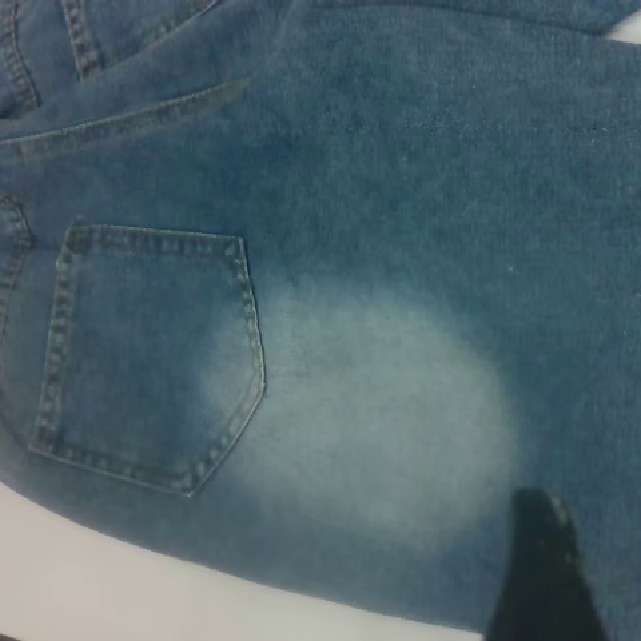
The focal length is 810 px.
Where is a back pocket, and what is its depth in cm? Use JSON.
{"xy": [150, 347], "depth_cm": 40.0}
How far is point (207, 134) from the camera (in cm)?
39.0
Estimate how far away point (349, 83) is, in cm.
35.3
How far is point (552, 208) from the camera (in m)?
0.32
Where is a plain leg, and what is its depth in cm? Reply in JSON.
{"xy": [387, 401], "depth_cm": 33.9}
